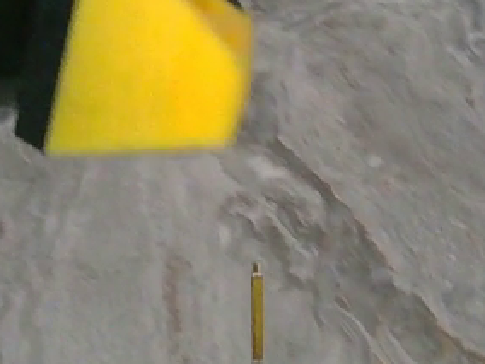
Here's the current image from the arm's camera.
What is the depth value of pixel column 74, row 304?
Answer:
around 469 mm
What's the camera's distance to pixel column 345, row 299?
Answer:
around 392 mm
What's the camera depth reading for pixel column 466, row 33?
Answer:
around 522 mm
